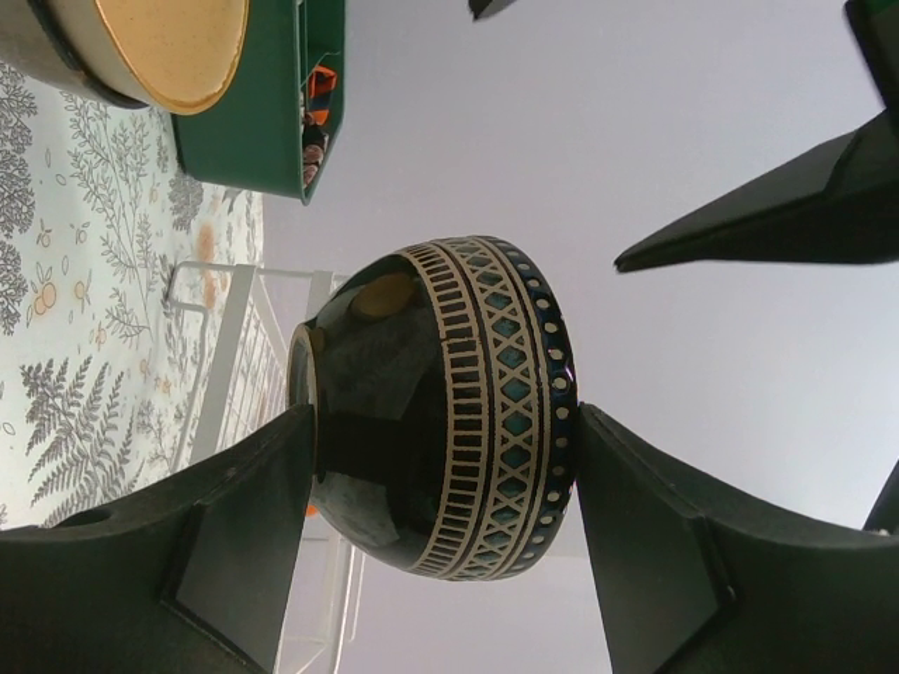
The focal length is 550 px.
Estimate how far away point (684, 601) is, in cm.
7.3
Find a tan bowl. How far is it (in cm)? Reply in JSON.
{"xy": [166, 52], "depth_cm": 18.6}
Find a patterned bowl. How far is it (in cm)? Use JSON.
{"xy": [436, 368], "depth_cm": 13.4}
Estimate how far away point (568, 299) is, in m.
0.706
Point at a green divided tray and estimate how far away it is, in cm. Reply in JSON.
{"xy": [242, 143], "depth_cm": 35.8}
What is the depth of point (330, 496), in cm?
14.5
